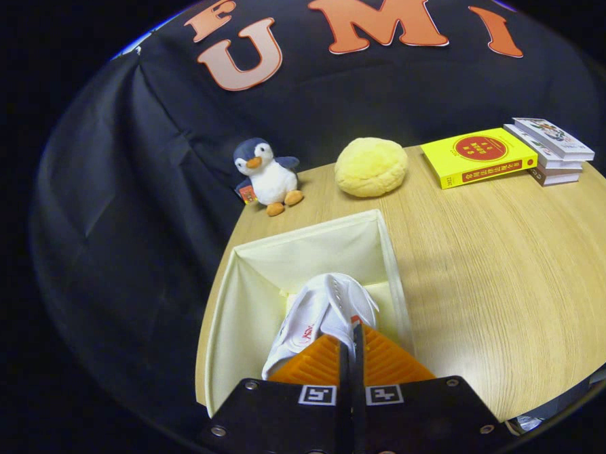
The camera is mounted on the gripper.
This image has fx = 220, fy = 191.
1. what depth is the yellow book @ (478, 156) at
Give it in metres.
Its depth is about 0.353 m.
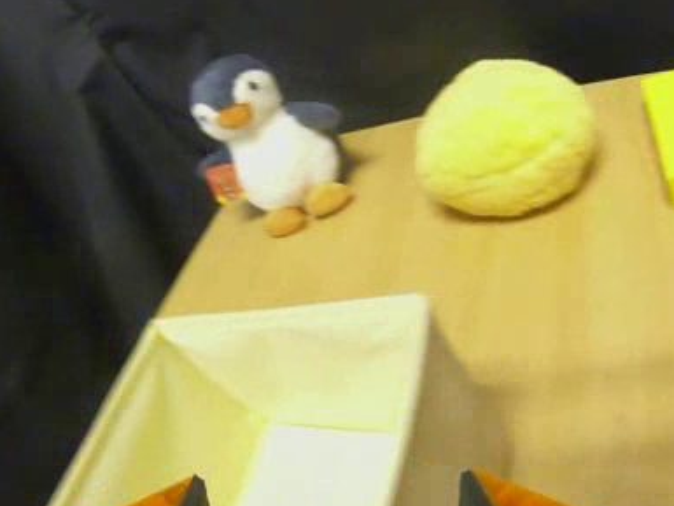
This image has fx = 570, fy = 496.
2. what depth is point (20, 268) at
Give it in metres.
Its depth is about 0.857 m.
